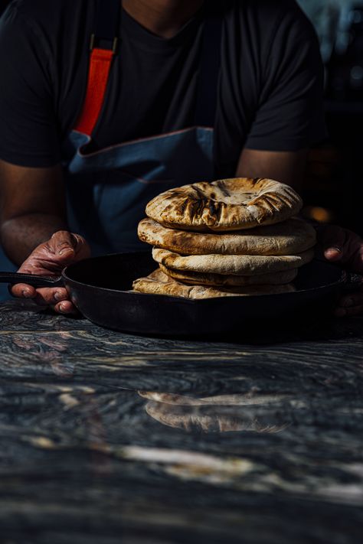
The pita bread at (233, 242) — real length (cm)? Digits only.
18.7
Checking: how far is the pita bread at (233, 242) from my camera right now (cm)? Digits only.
117.4
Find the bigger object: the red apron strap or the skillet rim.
skillet rim
